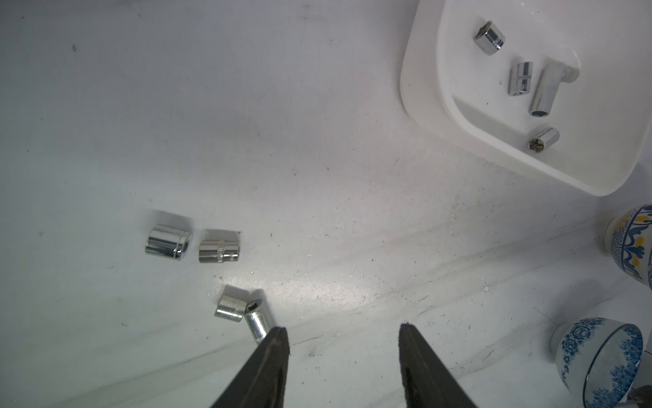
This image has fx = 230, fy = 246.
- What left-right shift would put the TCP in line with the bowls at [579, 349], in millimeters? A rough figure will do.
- Right: 315 mm.
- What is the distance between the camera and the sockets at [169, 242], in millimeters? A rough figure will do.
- Roughly 155 mm.
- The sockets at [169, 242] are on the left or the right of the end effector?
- Left.
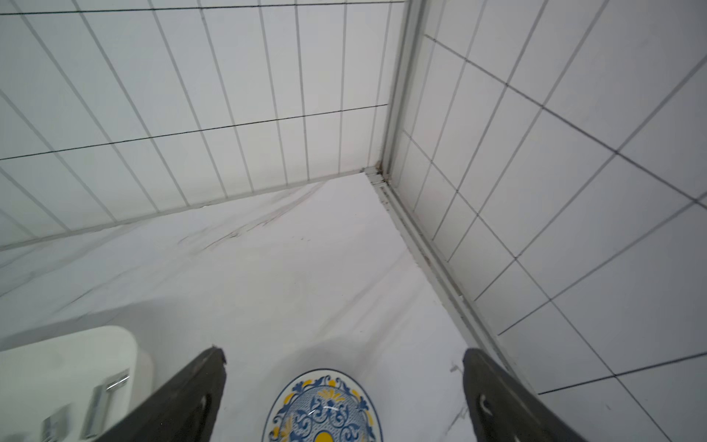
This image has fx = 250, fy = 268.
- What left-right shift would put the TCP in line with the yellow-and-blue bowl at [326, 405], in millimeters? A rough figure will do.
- Left: 23 mm.
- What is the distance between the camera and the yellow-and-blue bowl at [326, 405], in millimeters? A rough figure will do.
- Roughly 281 mm.
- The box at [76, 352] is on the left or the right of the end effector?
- Left.
